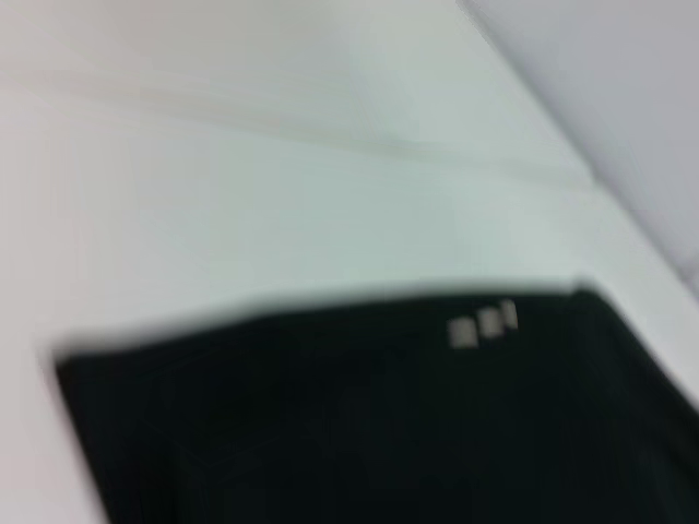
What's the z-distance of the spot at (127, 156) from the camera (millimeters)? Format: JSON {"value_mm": 367}
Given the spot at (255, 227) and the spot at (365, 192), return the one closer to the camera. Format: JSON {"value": "spot at (255, 227)"}
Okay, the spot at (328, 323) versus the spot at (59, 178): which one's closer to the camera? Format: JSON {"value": "spot at (59, 178)"}
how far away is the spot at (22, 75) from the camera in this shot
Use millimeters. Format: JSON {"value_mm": 353}
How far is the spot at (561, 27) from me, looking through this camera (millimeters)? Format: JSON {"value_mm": 1002}
